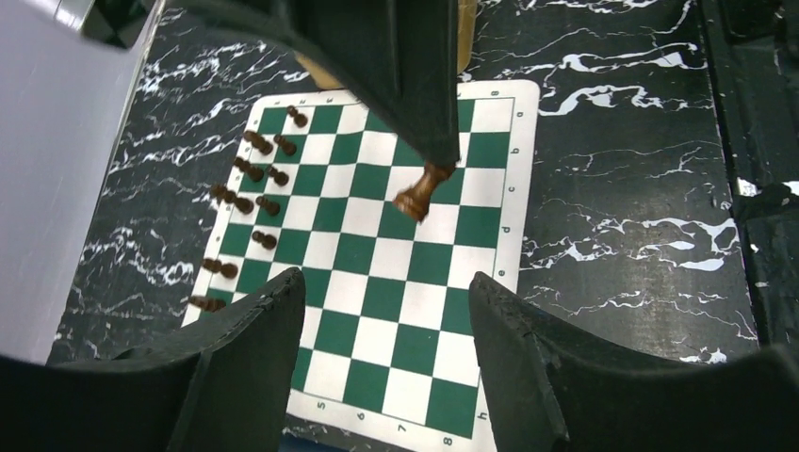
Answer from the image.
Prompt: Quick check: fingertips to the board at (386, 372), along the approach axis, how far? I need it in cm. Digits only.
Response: 4.4

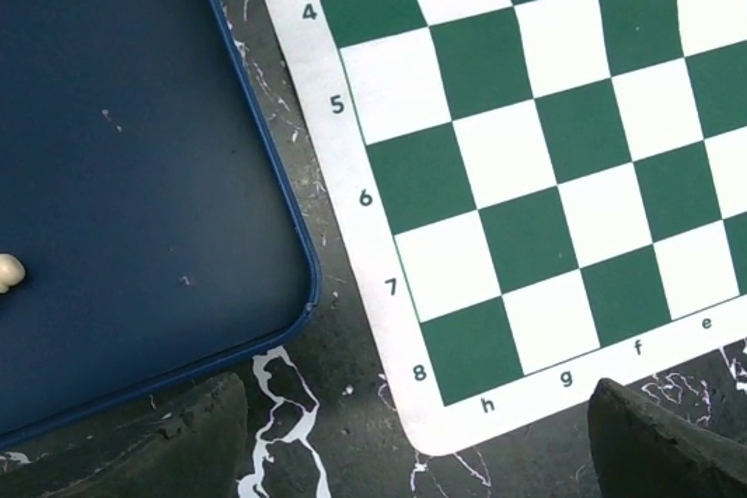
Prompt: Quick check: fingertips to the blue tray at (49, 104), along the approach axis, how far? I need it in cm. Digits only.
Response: 11.3

